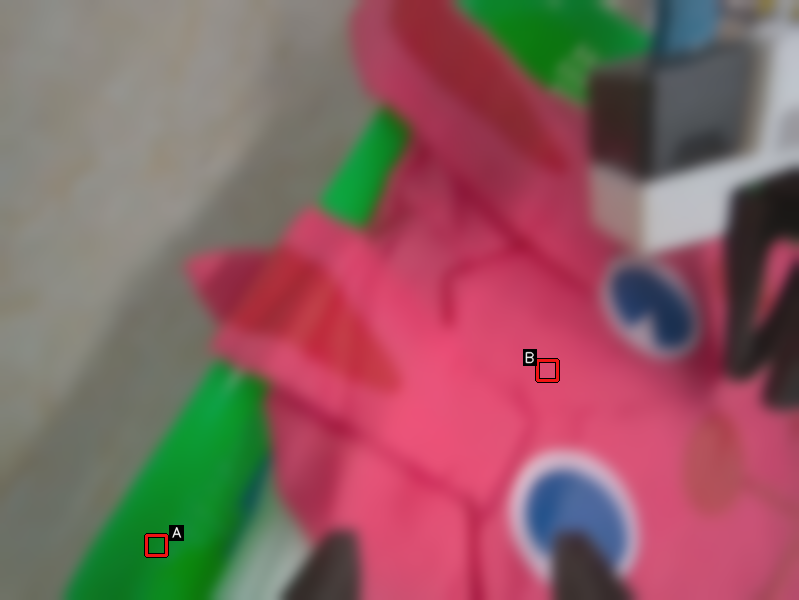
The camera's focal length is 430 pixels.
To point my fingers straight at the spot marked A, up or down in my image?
Down in the wrist-cam view.
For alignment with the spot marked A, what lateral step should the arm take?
Estimate: 90 millimetres to the left.
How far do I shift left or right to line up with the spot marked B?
My estimate is 45 millimetres to the right.
